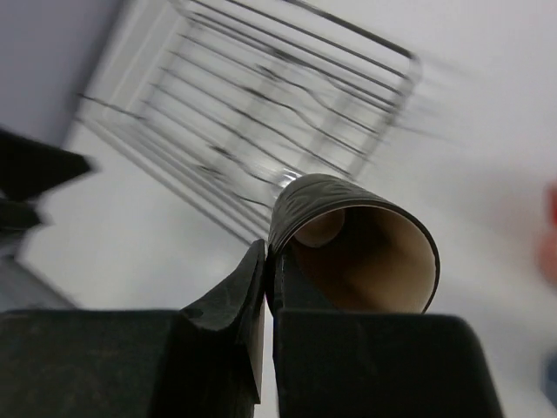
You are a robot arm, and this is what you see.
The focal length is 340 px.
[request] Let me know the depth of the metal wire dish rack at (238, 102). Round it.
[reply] Depth: 20 in.
